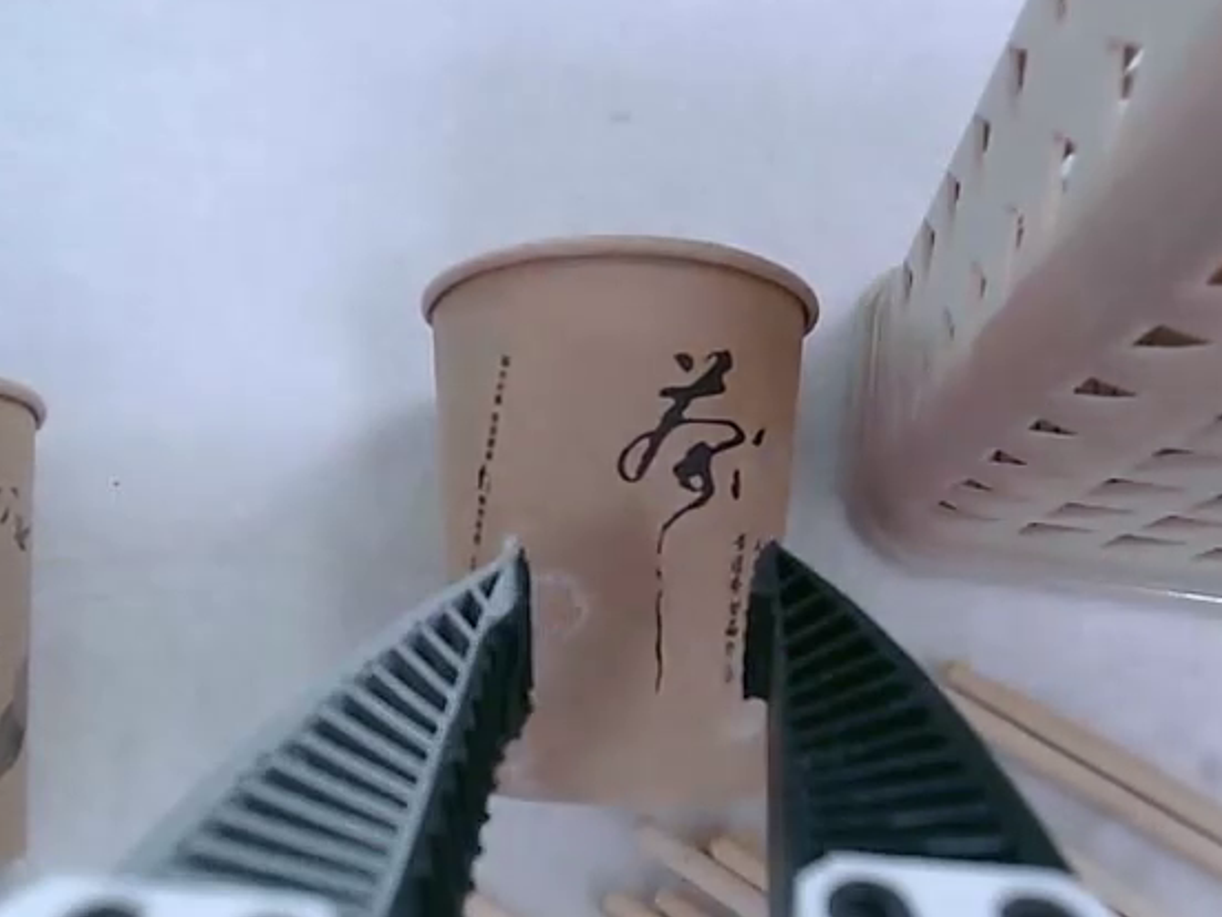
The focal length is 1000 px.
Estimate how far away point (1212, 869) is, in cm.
18.8
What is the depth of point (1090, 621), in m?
0.205
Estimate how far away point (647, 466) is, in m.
0.139
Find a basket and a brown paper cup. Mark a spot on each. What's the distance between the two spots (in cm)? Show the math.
Basket: at (1074, 406), depth ≈ 12.9 cm
Brown paper cup: at (620, 373), depth ≈ 14.1 cm
Gap in the image plane ≈ 5.8 cm
Depth gap = 14.1 - 12.9 = 1.2 cm
Straight-line distance = √(gap in the image plane² + depth gap²) = √(5.8² + 1.2²) = 5.9 cm
